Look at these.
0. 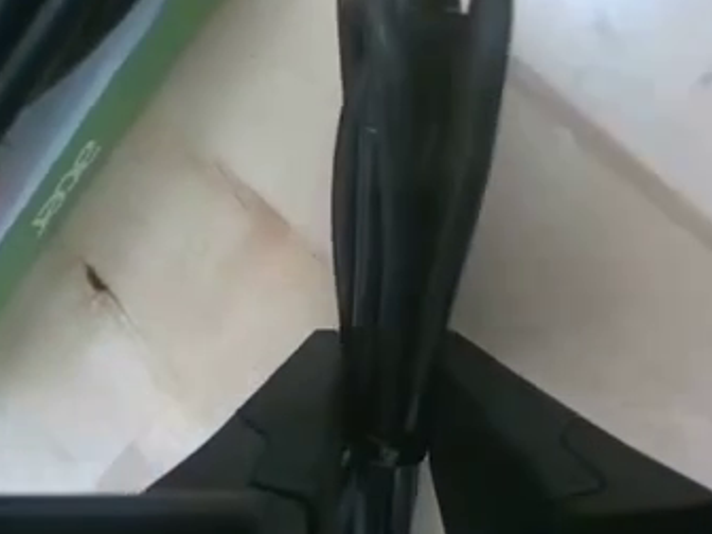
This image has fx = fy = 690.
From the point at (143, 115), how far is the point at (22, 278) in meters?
Approximately 0.034 m
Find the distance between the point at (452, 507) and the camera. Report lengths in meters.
Approximately 0.090 m
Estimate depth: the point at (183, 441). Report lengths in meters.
Approximately 0.109 m
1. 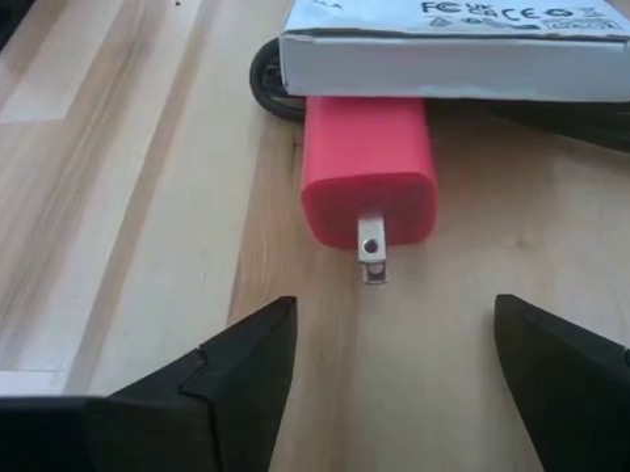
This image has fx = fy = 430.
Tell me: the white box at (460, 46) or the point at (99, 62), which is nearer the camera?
The white box at (460, 46)
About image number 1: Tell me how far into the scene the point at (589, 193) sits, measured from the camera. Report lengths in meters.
Approximately 0.117 m
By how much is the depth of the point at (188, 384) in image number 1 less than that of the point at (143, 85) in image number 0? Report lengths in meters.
0.034 m
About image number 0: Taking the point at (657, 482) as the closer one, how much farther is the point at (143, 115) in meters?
Approximately 0.038 m
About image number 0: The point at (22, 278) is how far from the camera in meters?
Approximately 0.108 m
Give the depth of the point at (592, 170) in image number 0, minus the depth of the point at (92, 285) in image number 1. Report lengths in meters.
-0.044 m
